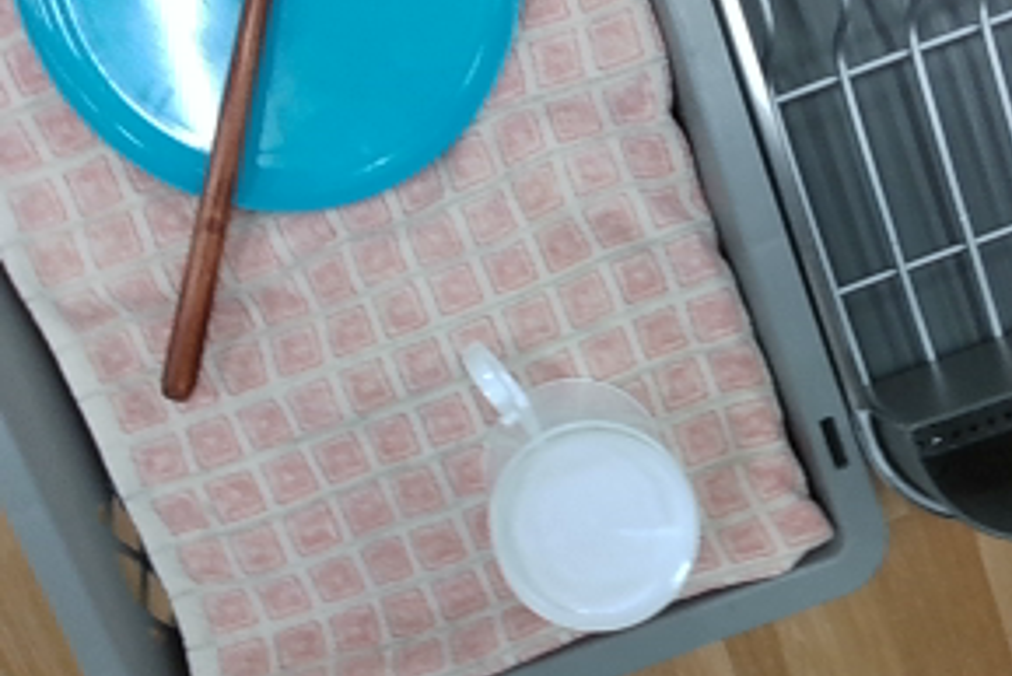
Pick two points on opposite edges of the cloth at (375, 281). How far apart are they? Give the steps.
Real size ≈ 24.9 cm
Edges: (72, 386), (694, 172)
Size in the image = √((694 − 72)² + (386 − 172)²) = 658 px
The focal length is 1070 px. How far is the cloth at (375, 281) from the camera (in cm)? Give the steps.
Depth = focal length × real size ÷ size in the image = 1070 × 24.9 ÷ 658 = 40.5 cm
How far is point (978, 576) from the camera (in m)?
0.532
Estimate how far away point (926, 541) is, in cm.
52.7
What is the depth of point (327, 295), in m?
0.404
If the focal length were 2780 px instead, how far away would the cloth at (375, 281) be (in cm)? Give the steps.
Depth = focal length × real size ÷ size in the image = 2780 × 24.9 ÷ 658 = 105.2 cm
